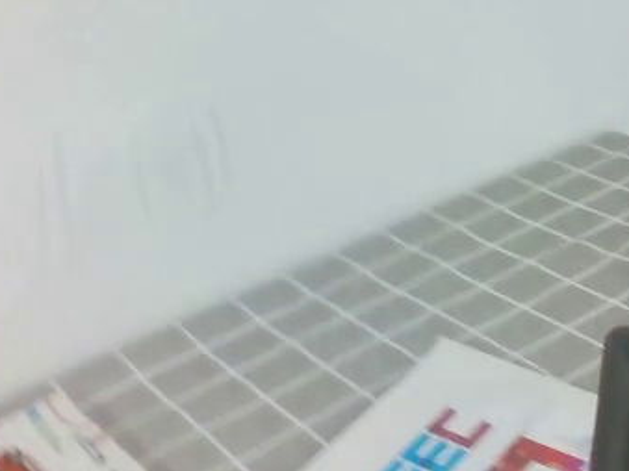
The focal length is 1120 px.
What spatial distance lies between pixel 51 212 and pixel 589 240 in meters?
0.40

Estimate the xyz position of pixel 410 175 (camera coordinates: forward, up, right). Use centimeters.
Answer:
(90.9, 4.9, 7.8)

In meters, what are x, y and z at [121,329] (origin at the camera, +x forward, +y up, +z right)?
(0.792, -0.065, -0.135)

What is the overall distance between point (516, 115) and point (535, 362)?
11.89 inches

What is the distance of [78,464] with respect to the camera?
65.3cm

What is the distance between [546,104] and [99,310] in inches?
17.13

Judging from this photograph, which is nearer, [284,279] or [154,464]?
[154,464]

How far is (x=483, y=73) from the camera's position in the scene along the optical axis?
0.92 meters

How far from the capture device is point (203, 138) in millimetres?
777

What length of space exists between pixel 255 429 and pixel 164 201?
0.18 meters

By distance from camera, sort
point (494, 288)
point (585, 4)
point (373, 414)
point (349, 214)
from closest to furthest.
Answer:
point (373, 414), point (494, 288), point (349, 214), point (585, 4)

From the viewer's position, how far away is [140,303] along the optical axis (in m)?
0.79

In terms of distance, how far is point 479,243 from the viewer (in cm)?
86.5

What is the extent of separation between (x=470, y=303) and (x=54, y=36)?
335 millimetres

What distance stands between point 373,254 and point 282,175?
9.8cm

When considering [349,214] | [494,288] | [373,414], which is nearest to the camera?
[373,414]

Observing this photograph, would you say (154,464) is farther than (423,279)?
No

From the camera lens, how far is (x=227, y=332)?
0.79 meters

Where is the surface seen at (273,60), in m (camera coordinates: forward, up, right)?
(0.790, 0.124, -0.029)

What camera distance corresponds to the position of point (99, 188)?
743 millimetres

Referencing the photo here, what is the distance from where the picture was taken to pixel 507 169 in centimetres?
97.2

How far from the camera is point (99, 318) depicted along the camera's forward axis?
77.9 centimetres

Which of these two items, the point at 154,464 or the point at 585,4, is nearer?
the point at 154,464
